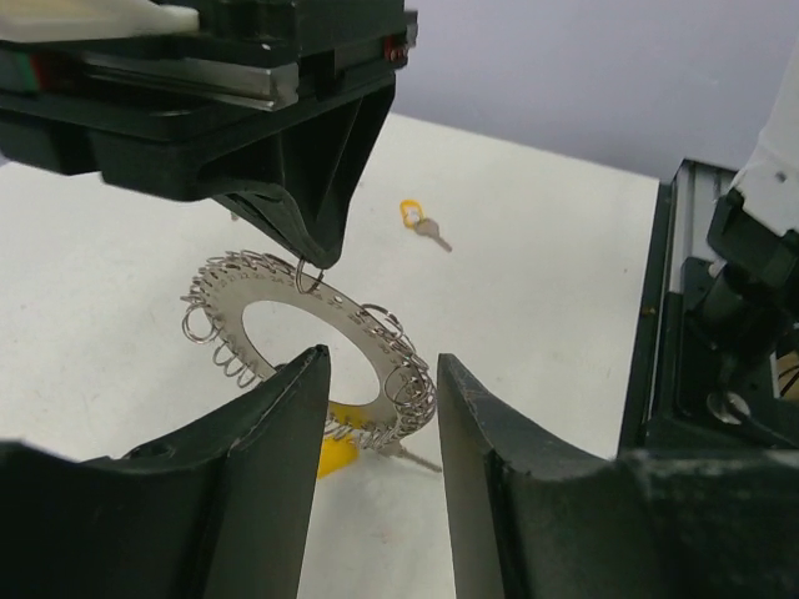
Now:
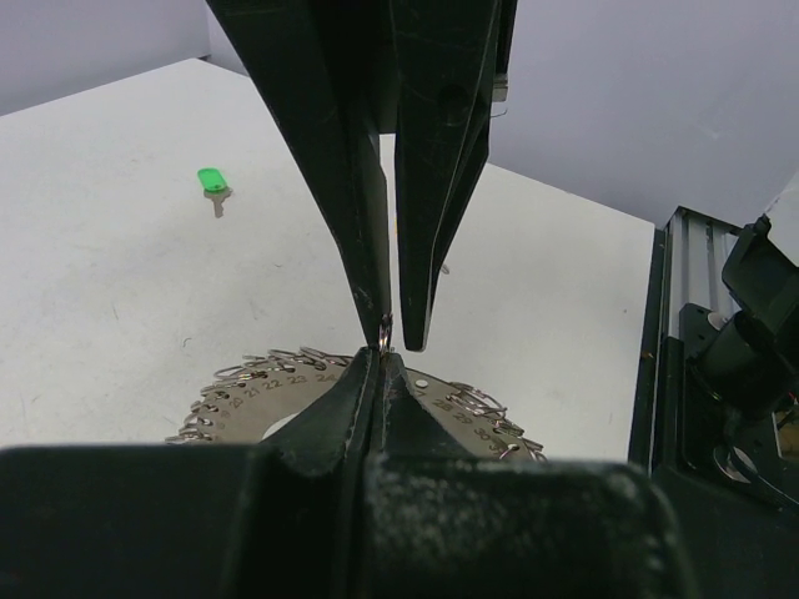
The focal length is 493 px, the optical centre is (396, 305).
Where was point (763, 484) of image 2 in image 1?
[756, 424]
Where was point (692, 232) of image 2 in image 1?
[698, 184]
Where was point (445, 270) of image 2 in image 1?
[446, 246]
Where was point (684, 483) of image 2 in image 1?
[679, 429]
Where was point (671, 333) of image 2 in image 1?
[671, 288]
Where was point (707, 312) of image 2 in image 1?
[708, 264]
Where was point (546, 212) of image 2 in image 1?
[546, 180]
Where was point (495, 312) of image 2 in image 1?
[495, 284]
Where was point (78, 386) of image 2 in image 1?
[127, 383]
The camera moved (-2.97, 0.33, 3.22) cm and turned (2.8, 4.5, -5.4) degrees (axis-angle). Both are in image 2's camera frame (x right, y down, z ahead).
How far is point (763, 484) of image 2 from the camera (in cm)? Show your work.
Same point in image 1: (756, 424)
Lens distortion: small
With the camera's turn undone = (756, 424) rotated by (-2.8, -4.5, 5.4) degrees = (691, 474)
Parallax in x = 691 - 763 = -72 px
Pixels from centre = 691 - 396 = 295 px
Depth = (focal length * move right - pixels from centre * move ahead) / parallax = (493 * (-2.97) - 295 * 3.22) / (-72) = (-1464.21 - 949.9) / (-72) = -2414.11 / (-72) = 33.5 cm
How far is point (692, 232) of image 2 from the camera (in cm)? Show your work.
Same point in image 1: (698, 184)
Lens distortion: small
With the camera's turn undone = (698, 184) rotated by (-2.8, -4.5, 5.4) degrees = (653, 239)
Parallax in x = 653 - 692 = -39 px
Pixels from centre = 653 - 396 = 257 px
Depth = (focal length * move right - pixels from centre * move ahead) / parallax = (493 * (-2.97) - 257 * 3.22) / (-39) = (-1464.21 - 827.54) / (-39) = -2291.75 / (-39) = 58.8 cm
